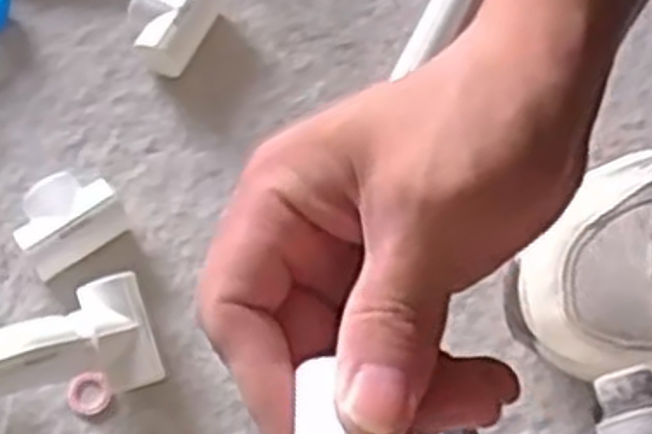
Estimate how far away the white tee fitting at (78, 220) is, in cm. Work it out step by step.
Edge pixels: (17, 246), (113, 187)
True size ~ 5.8 cm
Apparent size = sqrt((113 - 17)**2 + (246 - 187)**2) = 113 px
Focal length ~ 1060 px
Distance = focal length * true size / apparent size = 1060 * 5.8 / 113 = 54.4 cm
